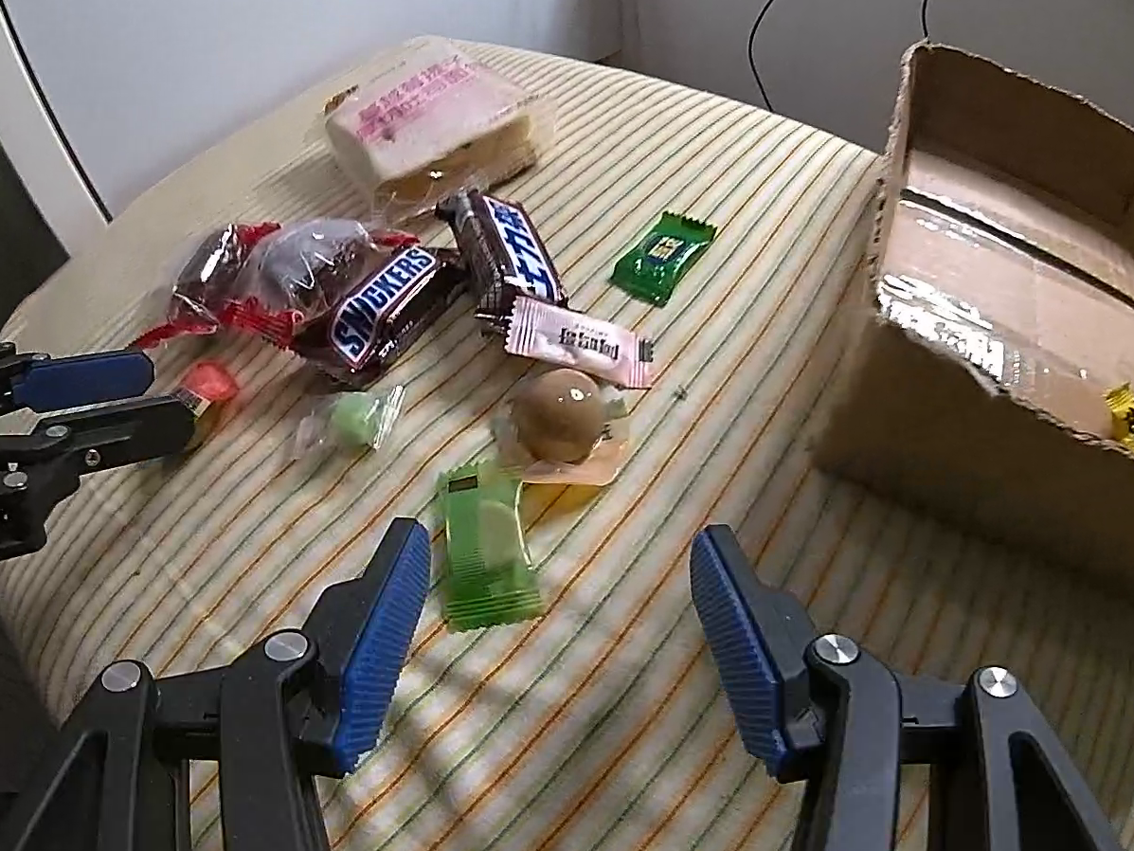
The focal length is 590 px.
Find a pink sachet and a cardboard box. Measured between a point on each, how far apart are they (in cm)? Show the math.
Pink sachet: at (559, 337), depth ≈ 18.4 cm
Cardboard box: at (1043, 264), depth ≈ 19.9 cm
Offset in the image plane ≈ 23.3 cm
Depth offset = 19.9 - 18.4 = 1.5 cm
Total distance = √(offset in the image plane² + depth offset²) = √(23.3² + 1.5²) = 23.3 cm
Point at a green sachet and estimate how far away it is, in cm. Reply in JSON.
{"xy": [648, 273], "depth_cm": 21.2}
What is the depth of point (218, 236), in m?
0.21
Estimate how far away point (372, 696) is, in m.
0.07
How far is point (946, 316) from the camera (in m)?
0.19
